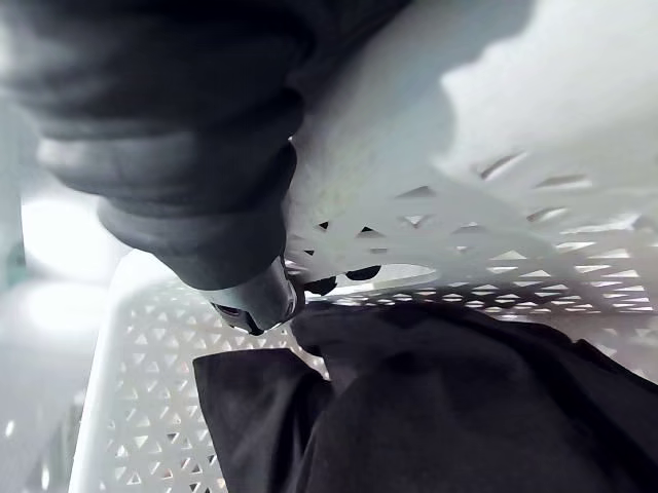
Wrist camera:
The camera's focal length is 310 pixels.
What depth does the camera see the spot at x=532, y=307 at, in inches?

Roughly 5.7 in from the viewpoint.

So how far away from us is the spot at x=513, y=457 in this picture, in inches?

Somewhere near 3.8 in.

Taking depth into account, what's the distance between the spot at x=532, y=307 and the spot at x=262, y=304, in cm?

It comes to 12.7 cm.

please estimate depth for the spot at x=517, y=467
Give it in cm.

9.3 cm from the camera.

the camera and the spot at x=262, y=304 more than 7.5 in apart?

no

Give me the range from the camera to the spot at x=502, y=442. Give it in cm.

Roughly 9.9 cm.

